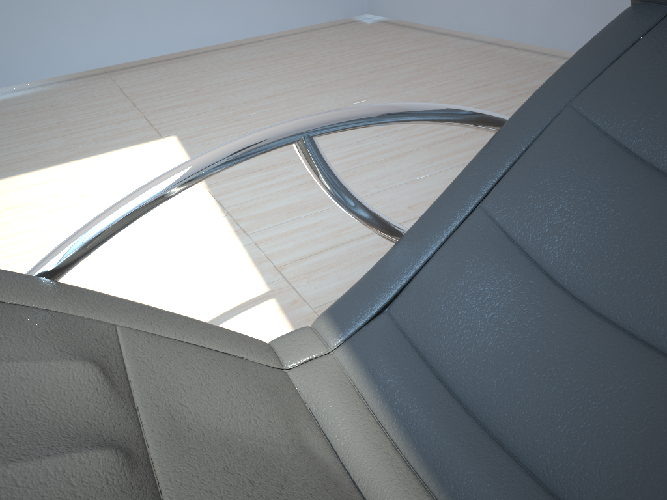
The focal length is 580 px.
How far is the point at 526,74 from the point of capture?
3190mm

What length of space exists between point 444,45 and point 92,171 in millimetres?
2555

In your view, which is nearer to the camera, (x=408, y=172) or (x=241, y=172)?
(x=408, y=172)

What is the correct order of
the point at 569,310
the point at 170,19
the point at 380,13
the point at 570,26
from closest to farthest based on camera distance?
the point at 569,310, the point at 570,26, the point at 170,19, the point at 380,13

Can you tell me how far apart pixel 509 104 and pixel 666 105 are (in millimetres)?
2116

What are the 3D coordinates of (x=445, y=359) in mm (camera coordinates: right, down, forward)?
(147, 144, 757)

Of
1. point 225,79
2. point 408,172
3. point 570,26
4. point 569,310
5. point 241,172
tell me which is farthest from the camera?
point 225,79

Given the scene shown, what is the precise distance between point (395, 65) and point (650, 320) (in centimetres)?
326

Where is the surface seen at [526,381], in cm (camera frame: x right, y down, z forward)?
(23, 16, 68)

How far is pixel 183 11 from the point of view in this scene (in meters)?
4.46

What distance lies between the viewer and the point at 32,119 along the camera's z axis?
3.46 meters

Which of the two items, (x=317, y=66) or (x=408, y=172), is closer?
(x=408, y=172)

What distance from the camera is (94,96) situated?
3.78 meters

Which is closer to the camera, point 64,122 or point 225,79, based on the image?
point 64,122

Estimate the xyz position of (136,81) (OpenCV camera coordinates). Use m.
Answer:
(-1.38, -1.18, 4.04)

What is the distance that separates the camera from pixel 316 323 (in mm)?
872

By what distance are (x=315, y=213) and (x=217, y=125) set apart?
1228 millimetres

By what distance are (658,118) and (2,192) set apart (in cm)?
254

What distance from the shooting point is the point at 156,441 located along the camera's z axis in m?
0.56

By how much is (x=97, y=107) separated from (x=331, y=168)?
124 inches

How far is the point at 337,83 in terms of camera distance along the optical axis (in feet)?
11.3

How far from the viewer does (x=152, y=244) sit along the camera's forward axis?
1943mm

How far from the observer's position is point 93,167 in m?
2.64
